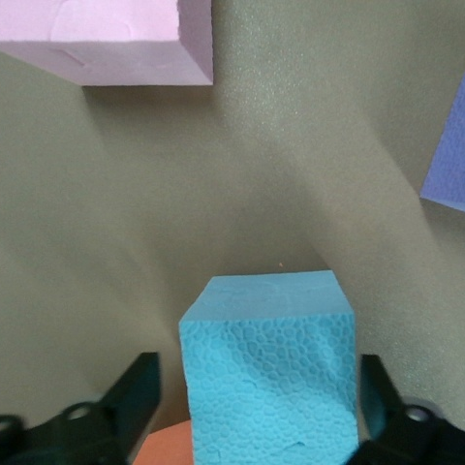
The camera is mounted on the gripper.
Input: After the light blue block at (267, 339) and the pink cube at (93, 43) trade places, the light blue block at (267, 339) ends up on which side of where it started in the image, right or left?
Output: left
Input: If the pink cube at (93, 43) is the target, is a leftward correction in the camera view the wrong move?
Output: no
